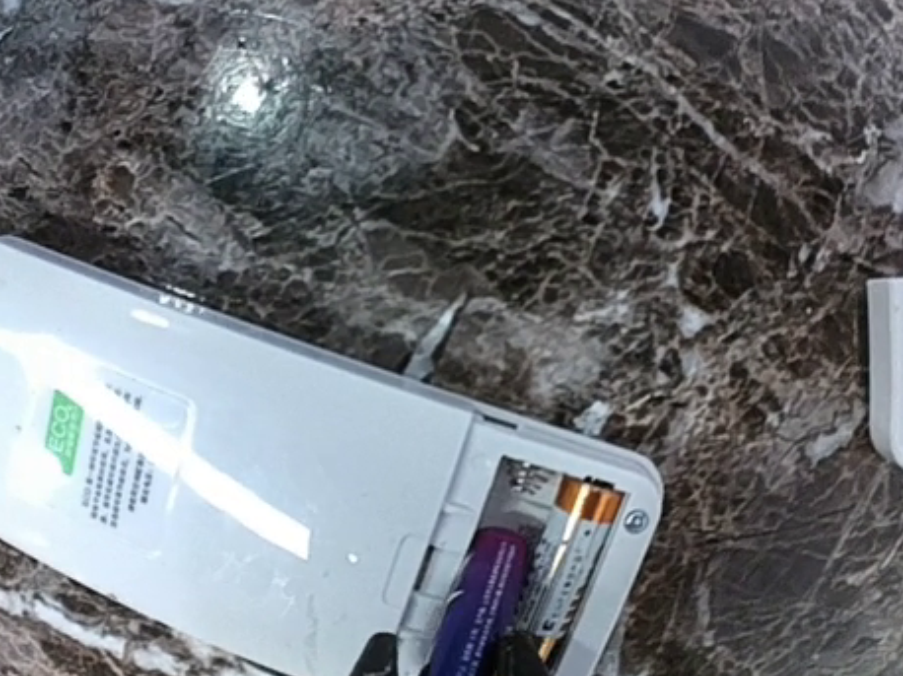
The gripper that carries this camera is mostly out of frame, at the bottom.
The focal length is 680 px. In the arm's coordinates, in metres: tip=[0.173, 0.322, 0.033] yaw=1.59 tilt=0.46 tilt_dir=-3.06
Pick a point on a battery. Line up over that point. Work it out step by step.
Battery: at (468, 641)
Spot straight below the gripper: (447, 660)
Gap right in the picture: about 0.003 m
Gap up in the picture: about 0.004 m
Picture right, in the arm's axes = (cos(yaw), sin(yaw)) = (cos(1.59), sin(1.59)) = (-0.019, 1.000)
Picture up, in the arm's axes = (-sin(yaw), cos(yaw)) = (-1.000, -0.019)
Move = gap right * picture right + gap up * picture up = 0.003 * (-0.019, 1.000) + 0.004 * (-1.000, -0.019) = (-0.004, 0.003) m
Target = tip + move = (0.173, 0.322) + (-0.004, 0.003) = (0.169, 0.325) m
Distance to move = sqrt((-0.004)^2 + 0.003^2) = 0.005 m
Lined up before moving (within 0.02 m)? 0.005 < 0.02, so yes
